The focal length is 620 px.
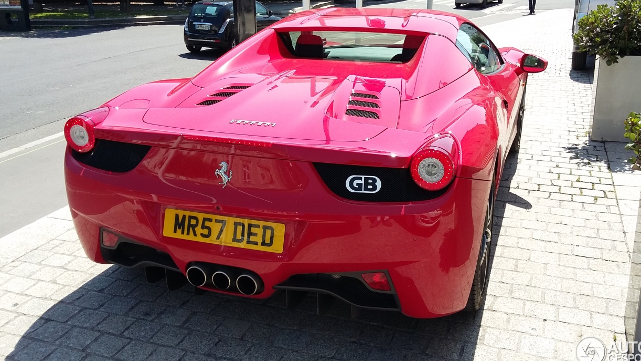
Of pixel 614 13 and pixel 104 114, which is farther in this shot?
pixel 614 13

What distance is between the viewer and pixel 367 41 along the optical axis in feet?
14.5

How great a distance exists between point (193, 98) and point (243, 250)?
94 cm

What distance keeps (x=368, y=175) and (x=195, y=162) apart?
0.77m

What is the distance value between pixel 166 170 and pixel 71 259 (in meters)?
1.65

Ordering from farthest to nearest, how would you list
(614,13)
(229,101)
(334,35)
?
(614,13) → (334,35) → (229,101)

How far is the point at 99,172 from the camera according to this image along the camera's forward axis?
9.68ft

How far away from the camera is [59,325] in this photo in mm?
3247

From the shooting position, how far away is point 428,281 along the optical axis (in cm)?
266

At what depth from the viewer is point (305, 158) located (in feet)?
8.41

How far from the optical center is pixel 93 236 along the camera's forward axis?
3.10 m

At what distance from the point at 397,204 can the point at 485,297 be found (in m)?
1.26

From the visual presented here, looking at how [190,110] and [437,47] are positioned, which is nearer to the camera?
[190,110]

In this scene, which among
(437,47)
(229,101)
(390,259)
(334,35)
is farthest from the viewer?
(334,35)

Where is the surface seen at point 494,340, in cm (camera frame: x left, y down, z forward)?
(-88, 80, 312)

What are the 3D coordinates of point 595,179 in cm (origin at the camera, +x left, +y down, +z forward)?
(-246, -1, 555)

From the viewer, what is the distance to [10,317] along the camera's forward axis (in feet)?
10.9

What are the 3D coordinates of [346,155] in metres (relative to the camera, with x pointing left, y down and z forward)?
(-0.11, -0.10, 2.52)

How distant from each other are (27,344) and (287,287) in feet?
4.61

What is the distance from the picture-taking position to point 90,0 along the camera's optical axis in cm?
2363

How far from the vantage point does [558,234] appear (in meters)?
4.40

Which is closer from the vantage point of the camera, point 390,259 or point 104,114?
point 390,259

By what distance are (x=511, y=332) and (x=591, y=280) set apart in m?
0.86
